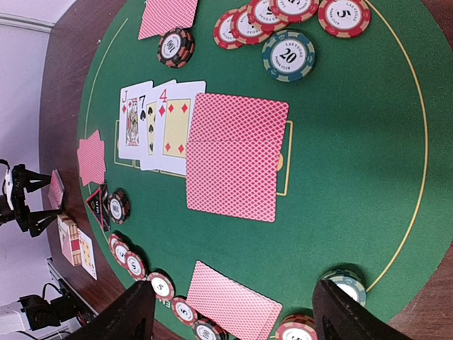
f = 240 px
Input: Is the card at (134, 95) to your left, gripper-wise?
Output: Yes.
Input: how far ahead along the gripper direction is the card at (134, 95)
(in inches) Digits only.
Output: 8.1
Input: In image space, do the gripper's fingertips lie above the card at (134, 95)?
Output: No.
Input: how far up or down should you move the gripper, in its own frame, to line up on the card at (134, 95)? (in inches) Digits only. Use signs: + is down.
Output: -2.4
